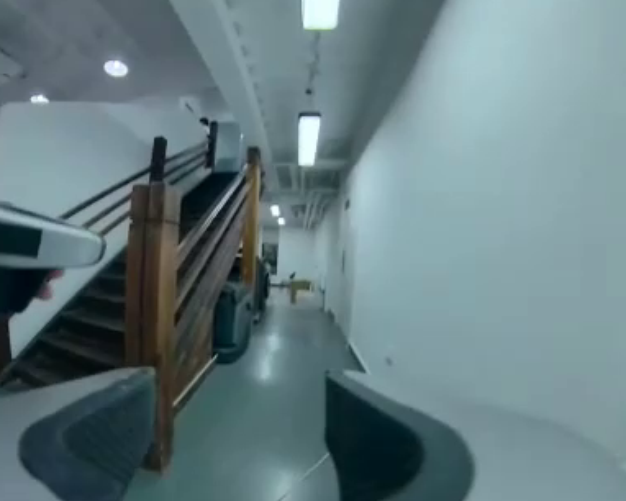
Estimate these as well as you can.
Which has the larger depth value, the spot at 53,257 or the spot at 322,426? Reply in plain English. Comparing how far the spot at 53,257 and the spot at 322,426 are from the camera, the farther is the spot at 322,426.
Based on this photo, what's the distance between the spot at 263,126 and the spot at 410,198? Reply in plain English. The spot at 263,126 and the spot at 410,198 are 1.85 metres apart.
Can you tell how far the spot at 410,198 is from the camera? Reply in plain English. The spot at 410,198 lies at roughly 1.56 metres from the camera.
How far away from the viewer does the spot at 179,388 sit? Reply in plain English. The camera's distance to the spot at 179,388 comes out to 1.28 metres.
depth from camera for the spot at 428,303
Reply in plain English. The depth of the spot at 428,303 is 1.28 metres.
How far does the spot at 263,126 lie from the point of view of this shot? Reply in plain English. From where the picture was taken, the spot at 263,126 is about 2.57 metres away.
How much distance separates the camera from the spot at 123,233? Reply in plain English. The spot at 123,233 sits 2.24 metres from the camera.
